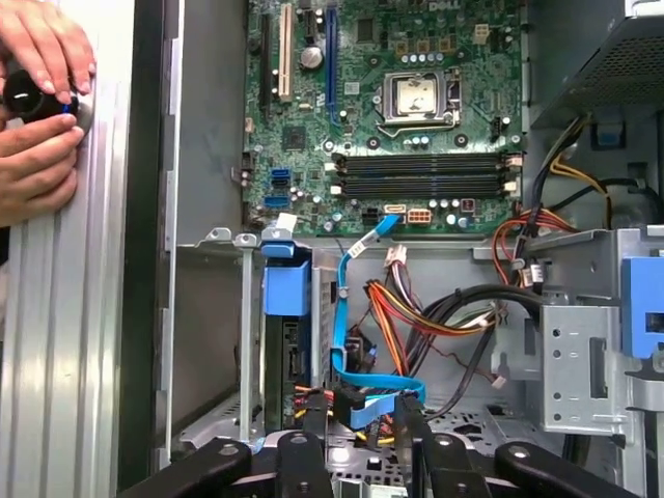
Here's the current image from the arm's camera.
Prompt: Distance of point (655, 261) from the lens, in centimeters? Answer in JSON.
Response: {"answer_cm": 18.6}

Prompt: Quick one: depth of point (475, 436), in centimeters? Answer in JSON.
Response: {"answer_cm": 30.1}

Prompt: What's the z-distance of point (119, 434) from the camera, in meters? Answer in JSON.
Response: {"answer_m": 0.222}

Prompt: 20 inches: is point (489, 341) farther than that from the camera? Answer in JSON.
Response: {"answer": false}

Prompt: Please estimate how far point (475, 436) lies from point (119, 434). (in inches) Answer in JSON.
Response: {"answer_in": 9.4}

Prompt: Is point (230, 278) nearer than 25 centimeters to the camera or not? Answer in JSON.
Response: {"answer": false}

